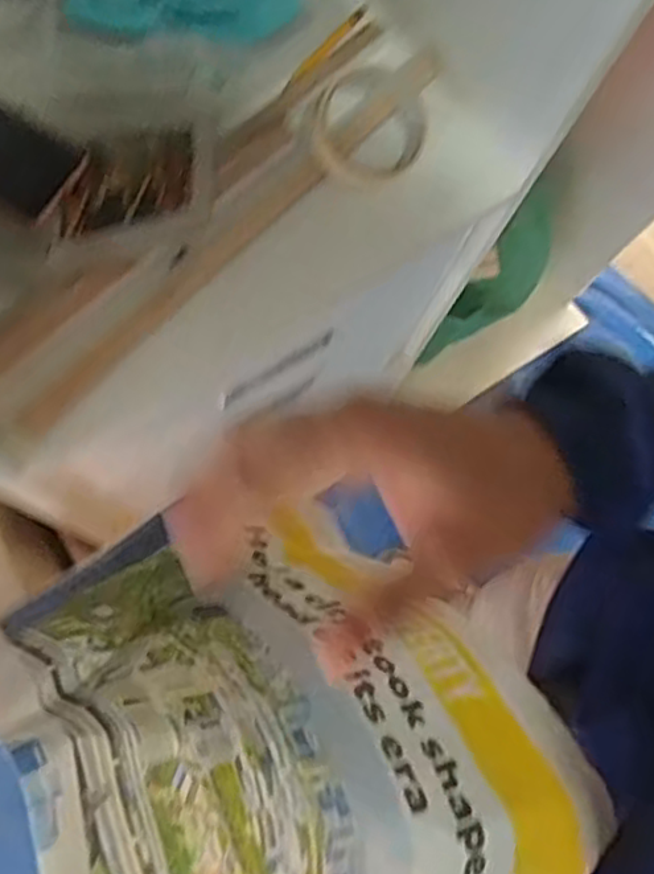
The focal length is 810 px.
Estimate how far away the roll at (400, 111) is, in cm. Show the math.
Endpoints: (307, 126), (428, 126)
Real size ≈ 9.5 cm
Size in pixels = 428 - 307 = 121 px
Distance = focal length × real size / size in pixels = 810 × 9.5 / 121 = 63.6 cm
